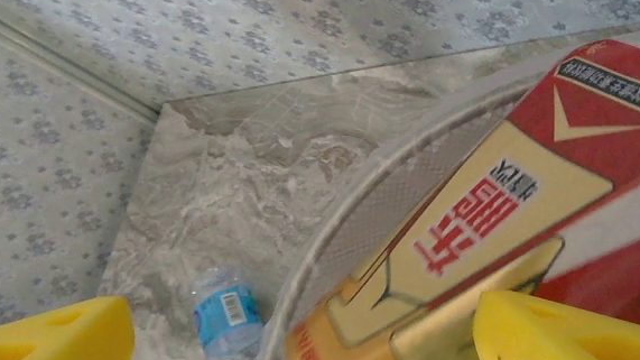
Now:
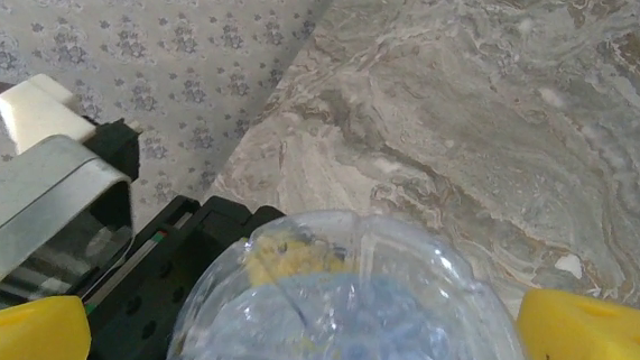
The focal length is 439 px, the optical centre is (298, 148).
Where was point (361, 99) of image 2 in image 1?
[178, 280]
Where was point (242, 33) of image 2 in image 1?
[52, 235]
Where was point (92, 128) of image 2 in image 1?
moved
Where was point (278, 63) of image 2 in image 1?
[103, 246]
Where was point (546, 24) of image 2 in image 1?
[306, 180]
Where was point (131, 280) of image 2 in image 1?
moved
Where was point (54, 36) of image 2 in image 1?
out of view
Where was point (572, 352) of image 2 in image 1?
on the gripper
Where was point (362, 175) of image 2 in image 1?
out of view
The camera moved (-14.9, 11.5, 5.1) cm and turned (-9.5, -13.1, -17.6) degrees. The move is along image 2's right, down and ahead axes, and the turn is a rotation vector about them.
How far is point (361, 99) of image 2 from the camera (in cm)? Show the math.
Same point in image 1: (178, 280)
Lens distortion: small
Corrected for the turn = (178, 280) rotated by (9.5, 13.1, 17.6) degrees = (261, 176)
Shift in x = 261 − 361 = -100 px
Pixels from centre = 261 − 298 = -37 px
Depth = (focal length × move right − pixels from centre × move ahead) ÷ shift = (439 × (-14.9) − (-37) × 5.1) ÷ (-100) = (-6541.1 − (-188.7)) ÷ (-100) = -6352.4 ÷ (-100) = 63.5 cm
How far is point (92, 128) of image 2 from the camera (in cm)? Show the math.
Same point in image 1: it moved, so can't triangulate
Estimated depth ≈ 12.1 cm
